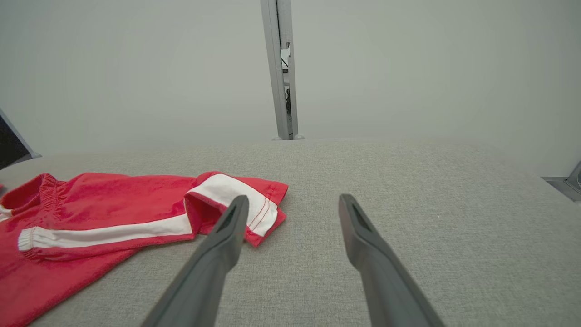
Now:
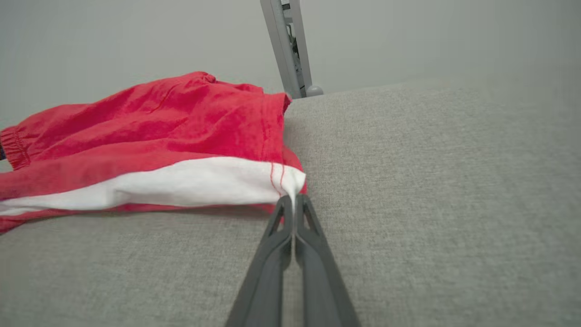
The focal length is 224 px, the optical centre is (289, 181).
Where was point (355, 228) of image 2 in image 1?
[323, 187]
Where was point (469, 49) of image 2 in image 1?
[400, 123]
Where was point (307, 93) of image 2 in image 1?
[293, 138]
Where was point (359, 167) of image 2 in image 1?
[326, 168]
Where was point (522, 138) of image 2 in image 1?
[396, 162]
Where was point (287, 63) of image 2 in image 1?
[282, 116]
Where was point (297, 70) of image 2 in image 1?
[289, 121]
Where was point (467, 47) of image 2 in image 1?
[399, 121]
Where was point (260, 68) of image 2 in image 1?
[263, 116]
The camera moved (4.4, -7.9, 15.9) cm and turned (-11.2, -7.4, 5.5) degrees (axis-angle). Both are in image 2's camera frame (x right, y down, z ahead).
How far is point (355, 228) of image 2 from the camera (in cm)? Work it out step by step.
In image 1: (323, 187)
Lens distortion: small
With the camera's turn undone = (323, 187) rotated by (11.2, 7.4, -5.5) degrees = (352, 137)
Disparity in y = 137 − 228 = -91 px
Pixels from centre = 137 − 181 = -44 px
Depth = (focal length × move down − pixels from centre × move ahead) / disparity = (224 × (-7.9) − (-44) × 15.9) / (-91) = (-1769.6 − (-699.6)) / (-91) = -1070 / (-91) = 11.8 cm
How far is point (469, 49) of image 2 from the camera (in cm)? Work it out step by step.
In image 1: (400, 123)
Lens distortion: too large to triangulate
Depth ≈ 41.8 cm
